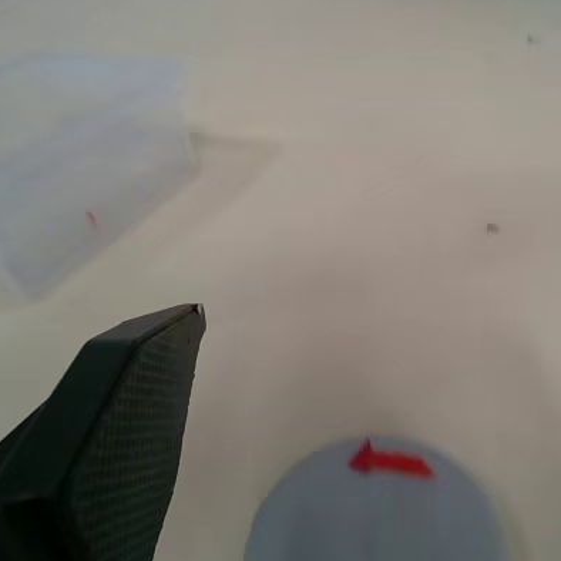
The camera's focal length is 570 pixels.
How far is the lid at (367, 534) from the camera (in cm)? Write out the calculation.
Actual size ≈ 5.1 cm
Opposite edges: (249, 534), (504, 534)
Size in pixels = 504 - 249 = 255 px
Distance from the camera = focal length · actual size / size in pixels = 570 · 5.1 / 255 = 11.4 cm
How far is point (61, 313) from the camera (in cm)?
19.1
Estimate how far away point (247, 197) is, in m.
0.238
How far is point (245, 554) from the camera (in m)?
0.113
